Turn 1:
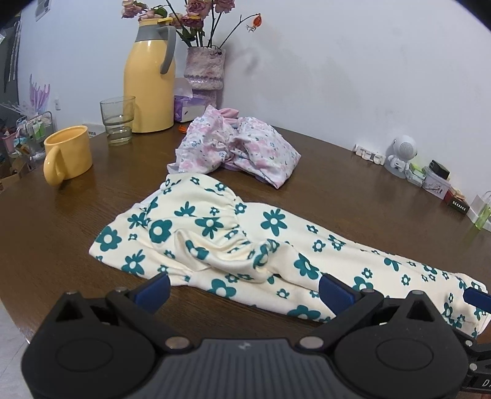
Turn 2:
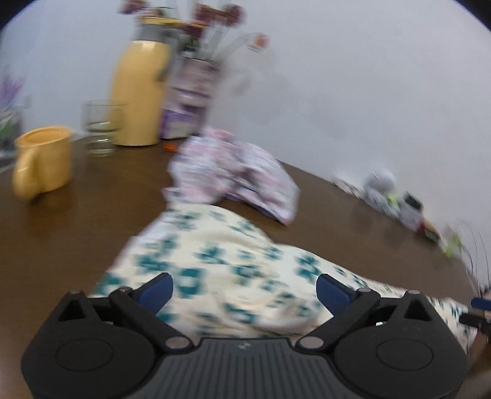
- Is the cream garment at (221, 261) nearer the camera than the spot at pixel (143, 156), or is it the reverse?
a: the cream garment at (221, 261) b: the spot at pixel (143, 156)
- a
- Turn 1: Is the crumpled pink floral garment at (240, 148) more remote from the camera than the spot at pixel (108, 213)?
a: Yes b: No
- a
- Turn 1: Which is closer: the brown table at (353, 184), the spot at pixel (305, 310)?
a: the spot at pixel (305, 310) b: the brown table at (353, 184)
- a
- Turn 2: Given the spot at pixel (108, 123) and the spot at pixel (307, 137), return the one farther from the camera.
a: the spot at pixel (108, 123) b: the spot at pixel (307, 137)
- b
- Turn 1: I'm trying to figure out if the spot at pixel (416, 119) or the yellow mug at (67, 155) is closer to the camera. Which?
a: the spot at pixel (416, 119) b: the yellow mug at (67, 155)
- b
